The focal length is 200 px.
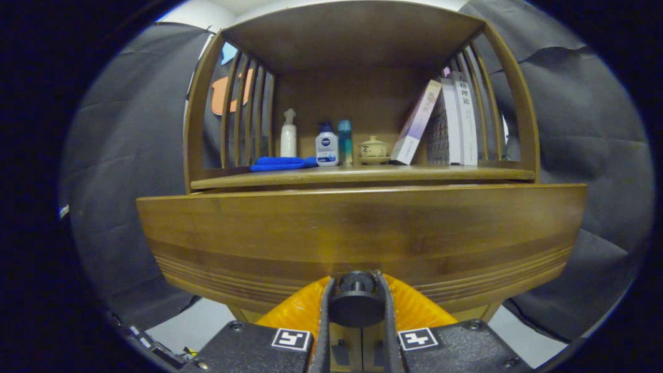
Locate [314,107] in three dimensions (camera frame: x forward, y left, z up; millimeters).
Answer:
(567, 59, 274)

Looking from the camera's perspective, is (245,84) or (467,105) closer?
(467,105)

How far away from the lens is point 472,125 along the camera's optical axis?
1.114 ft

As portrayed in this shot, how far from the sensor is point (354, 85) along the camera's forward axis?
536 millimetres

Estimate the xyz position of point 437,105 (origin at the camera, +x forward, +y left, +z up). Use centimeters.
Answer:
(39.9, -24.7, 23.3)

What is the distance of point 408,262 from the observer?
13.2cm

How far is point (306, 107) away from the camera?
570mm

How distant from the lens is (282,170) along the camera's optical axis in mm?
410

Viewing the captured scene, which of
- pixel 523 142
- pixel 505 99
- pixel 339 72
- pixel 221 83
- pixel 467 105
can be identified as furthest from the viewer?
pixel 221 83

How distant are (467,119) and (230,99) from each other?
1.676ft

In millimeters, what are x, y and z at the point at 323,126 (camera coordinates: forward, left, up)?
(538, 27, 191)

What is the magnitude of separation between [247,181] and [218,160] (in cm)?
91.9

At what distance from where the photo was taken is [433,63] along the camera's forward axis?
0.431m

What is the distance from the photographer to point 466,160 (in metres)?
0.356

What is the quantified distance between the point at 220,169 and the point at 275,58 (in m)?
0.388

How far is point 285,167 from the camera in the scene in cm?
44.4

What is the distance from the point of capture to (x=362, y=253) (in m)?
0.136

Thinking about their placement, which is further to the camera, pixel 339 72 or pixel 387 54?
pixel 339 72

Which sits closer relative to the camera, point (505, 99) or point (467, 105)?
point (467, 105)

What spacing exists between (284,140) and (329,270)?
474 millimetres

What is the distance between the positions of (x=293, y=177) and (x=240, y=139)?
268 mm

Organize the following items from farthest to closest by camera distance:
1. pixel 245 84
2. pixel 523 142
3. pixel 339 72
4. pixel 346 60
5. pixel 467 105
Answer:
pixel 339 72, pixel 346 60, pixel 245 84, pixel 467 105, pixel 523 142

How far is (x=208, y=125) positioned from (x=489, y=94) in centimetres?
124.3
